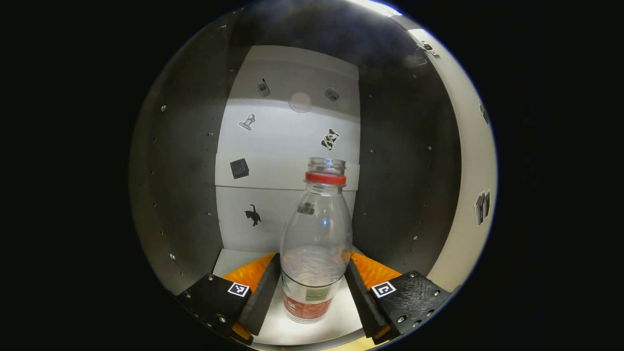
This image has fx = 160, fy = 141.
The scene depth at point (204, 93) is 0.163 m.
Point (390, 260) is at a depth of 0.244 m.
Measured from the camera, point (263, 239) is 0.319 m away.
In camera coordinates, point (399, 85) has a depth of 0.229 m.
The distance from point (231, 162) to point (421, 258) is 0.413 m.
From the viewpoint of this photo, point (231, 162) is 0.288 m away.
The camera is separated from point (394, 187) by 0.268 m.
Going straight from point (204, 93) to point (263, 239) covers 0.351 m.
